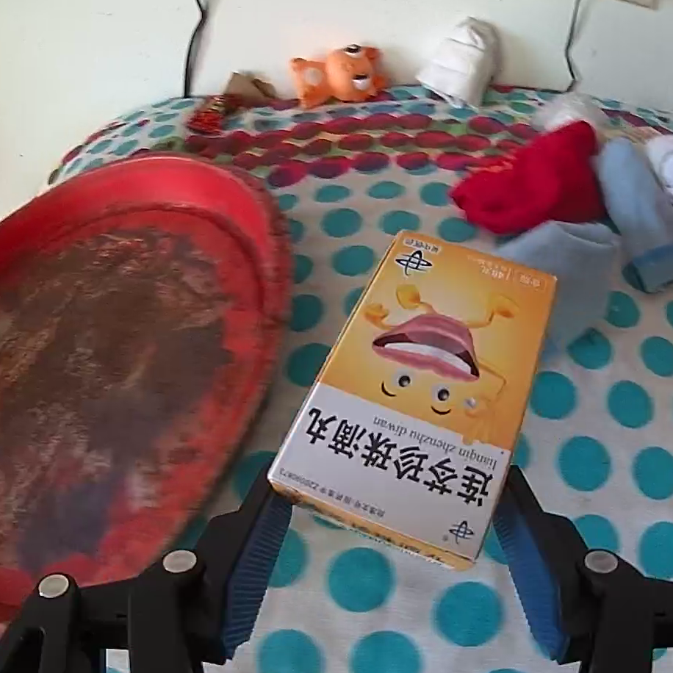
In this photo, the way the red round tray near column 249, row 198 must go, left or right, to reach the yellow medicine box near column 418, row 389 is right.
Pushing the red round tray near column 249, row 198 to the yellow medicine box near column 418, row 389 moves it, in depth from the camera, closer
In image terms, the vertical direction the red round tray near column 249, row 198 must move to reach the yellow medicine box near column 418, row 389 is down.
